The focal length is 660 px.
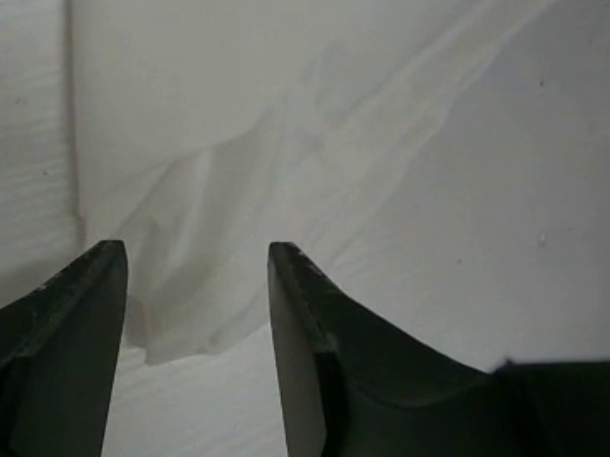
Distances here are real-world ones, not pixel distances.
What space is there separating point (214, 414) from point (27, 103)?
108 millimetres

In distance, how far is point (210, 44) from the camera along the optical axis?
7.10 inches

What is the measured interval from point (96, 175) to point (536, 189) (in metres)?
0.17

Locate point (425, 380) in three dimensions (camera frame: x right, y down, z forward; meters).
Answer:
(0.013, 0.017, 0.076)

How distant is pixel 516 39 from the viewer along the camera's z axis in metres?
0.24

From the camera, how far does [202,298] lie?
0.633ft

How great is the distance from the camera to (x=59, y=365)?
0.305 feet

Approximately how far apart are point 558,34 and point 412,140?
7.9 cm

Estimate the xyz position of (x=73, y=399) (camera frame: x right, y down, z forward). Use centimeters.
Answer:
(-3.7, 2.7, 10.2)

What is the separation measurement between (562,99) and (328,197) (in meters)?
0.11

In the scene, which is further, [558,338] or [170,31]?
[558,338]

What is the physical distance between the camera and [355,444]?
6.8 cm

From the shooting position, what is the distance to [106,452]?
7.28 inches

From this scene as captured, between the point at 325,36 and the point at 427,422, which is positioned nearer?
the point at 427,422

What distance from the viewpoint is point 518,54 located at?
24.6cm

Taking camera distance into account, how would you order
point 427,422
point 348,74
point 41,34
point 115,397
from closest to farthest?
1. point 427,422
2. point 41,34
3. point 115,397
4. point 348,74

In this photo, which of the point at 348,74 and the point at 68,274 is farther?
the point at 348,74

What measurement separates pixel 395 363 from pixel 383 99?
14.6cm

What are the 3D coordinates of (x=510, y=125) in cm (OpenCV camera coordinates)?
(7.4, -3.8, 25.0)

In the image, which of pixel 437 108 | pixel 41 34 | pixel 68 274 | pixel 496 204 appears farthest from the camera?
pixel 496 204

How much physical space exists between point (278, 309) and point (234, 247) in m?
0.06

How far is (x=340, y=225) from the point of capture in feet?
0.71

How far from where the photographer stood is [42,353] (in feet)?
0.28
